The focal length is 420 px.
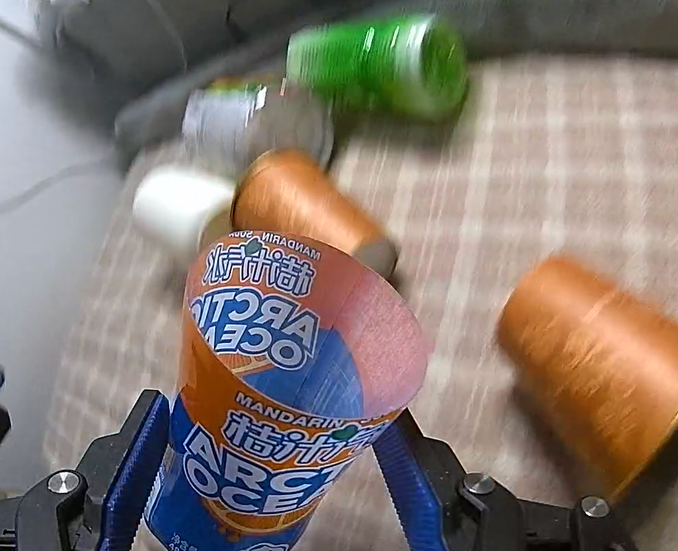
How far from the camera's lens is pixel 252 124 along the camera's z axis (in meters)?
0.240

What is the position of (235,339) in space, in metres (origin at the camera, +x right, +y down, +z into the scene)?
(-0.020, 0.012, 0.078)

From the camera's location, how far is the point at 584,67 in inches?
7.33

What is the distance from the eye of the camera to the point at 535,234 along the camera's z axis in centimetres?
17.9

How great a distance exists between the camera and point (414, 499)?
0.259 feet

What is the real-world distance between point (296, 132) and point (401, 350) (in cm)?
19.6

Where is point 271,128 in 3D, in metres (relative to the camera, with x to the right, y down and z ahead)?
(-0.038, -0.090, 0.245)

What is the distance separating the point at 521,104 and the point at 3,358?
0.626 metres

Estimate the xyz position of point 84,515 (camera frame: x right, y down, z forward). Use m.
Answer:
(-0.045, 0.045, 0.058)

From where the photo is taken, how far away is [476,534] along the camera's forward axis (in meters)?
0.064

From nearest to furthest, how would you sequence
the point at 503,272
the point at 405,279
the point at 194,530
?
the point at 194,530
the point at 503,272
the point at 405,279

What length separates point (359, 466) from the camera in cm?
18.1

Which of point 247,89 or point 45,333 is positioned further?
point 45,333

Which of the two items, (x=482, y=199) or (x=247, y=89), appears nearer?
(x=482, y=199)

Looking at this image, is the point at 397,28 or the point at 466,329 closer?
the point at 466,329

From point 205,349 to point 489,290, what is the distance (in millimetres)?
143

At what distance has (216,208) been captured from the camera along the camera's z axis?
249 mm

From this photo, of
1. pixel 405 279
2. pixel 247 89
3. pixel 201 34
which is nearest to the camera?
pixel 405 279

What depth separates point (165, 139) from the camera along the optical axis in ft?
1.337

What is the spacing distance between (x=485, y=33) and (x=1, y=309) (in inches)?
23.67

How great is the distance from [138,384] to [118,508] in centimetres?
25.8

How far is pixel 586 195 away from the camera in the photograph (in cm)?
17.0

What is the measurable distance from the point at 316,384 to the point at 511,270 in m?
0.133
